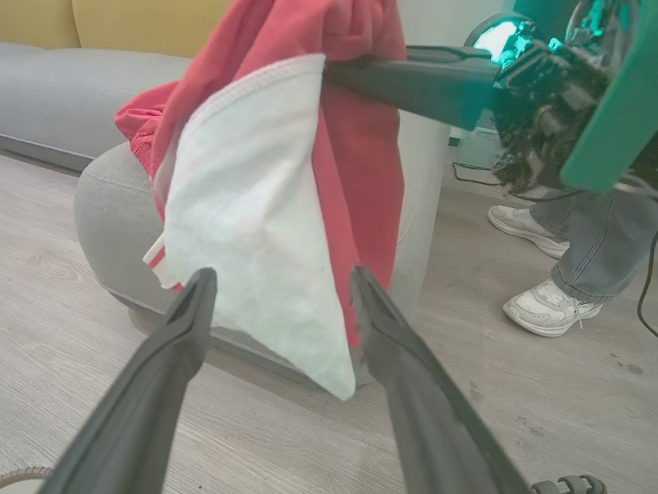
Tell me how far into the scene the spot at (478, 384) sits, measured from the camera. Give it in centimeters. 68.6 cm
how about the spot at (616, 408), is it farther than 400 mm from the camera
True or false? true
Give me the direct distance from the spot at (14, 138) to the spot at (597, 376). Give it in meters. 1.943 m
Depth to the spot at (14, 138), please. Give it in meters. 1.132 m
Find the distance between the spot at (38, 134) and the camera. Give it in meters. 1.074 m
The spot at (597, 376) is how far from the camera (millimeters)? 734 mm
